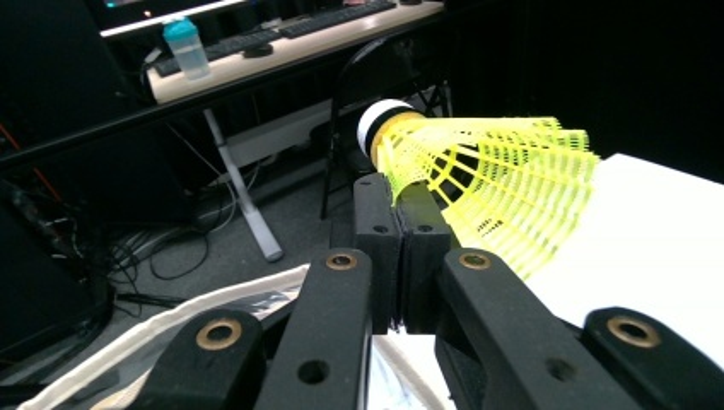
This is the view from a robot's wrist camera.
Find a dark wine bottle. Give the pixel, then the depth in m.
not in this picture

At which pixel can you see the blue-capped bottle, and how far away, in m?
186,46, 1.05 m

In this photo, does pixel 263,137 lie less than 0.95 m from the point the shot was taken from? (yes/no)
no

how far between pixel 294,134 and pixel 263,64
0.61 m

